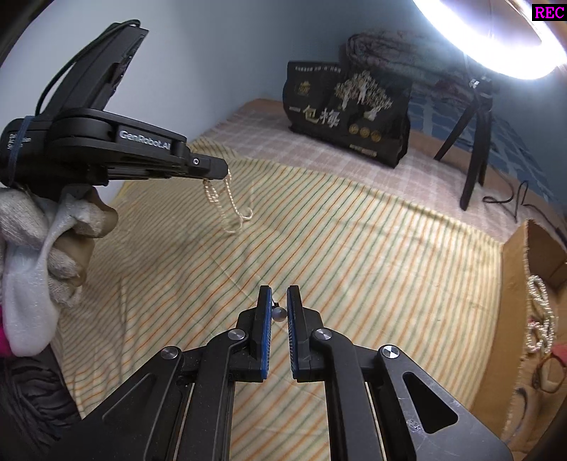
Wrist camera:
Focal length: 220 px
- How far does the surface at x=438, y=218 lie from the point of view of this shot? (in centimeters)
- about 21.5 cm
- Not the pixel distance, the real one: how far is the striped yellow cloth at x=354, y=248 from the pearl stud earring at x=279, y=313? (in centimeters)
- about 12.2 cm
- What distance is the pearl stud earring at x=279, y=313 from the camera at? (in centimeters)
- about 12.5 cm
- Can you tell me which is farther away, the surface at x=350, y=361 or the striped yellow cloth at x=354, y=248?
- the striped yellow cloth at x=354, y=248
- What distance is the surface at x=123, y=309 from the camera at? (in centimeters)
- about 19.6 cm
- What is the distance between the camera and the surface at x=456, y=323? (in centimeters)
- about 14.1 cm
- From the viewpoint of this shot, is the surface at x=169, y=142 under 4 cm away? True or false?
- false
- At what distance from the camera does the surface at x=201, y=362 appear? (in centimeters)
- about 6.1 cm
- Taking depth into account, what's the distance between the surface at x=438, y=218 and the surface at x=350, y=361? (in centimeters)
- about 23.8 cm
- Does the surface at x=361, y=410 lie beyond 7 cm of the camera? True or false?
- false
